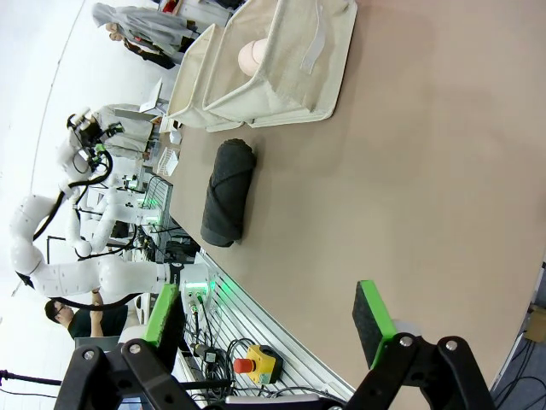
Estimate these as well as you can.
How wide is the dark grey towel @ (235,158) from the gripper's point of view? Approximately 7.7 cm.
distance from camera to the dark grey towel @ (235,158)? Approximately 57.2 cm.
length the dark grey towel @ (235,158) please Approximately 20.8 cm.
